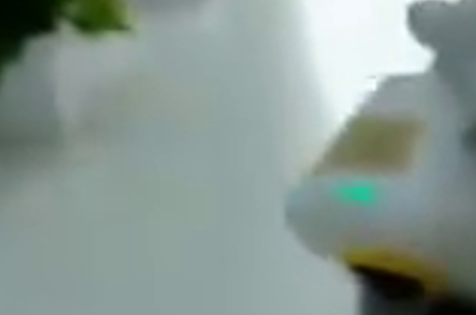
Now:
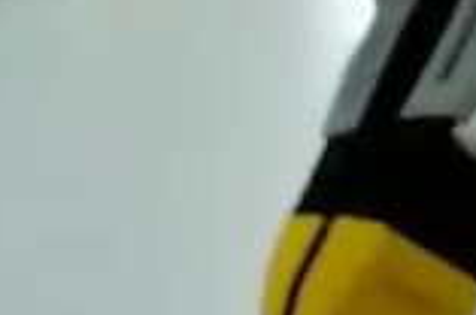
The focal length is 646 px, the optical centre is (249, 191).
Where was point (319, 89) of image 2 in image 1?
out of view
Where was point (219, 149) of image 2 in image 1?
out of view
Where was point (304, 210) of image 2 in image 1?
out of view
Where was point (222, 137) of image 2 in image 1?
out of view
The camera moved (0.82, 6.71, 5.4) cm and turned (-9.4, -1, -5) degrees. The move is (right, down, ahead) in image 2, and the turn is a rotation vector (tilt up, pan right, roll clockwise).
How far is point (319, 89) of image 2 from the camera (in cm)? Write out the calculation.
Match in image 1: out of view, so can't triangulate
Estimated depth ≈ 32.4 cm
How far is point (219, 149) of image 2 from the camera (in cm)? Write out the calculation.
Match in image 1: out of view, so can't triangulate
Estimated depth ≈ 28.1 cm
